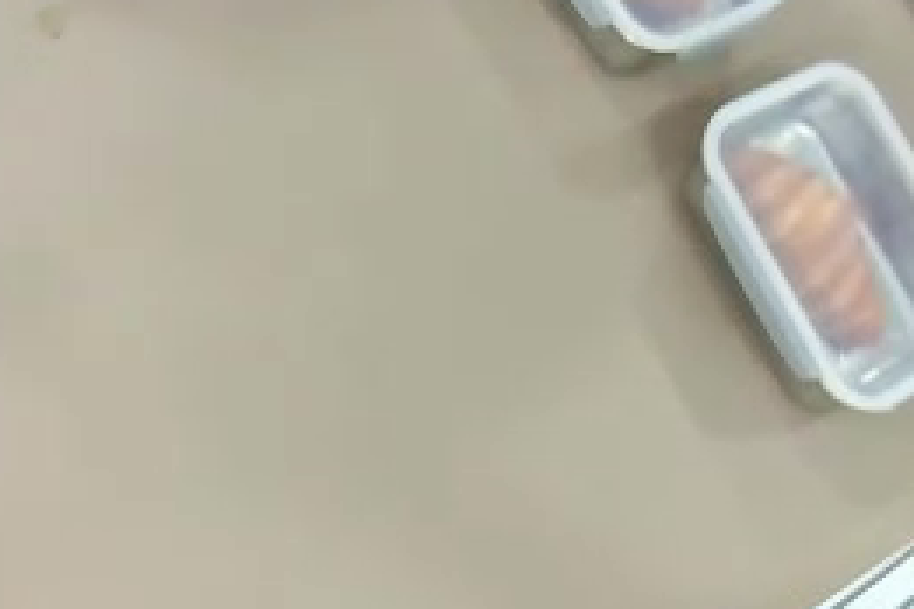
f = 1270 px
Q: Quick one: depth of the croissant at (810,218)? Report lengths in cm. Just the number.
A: 70.6
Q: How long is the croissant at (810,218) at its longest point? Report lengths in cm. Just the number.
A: 13.1
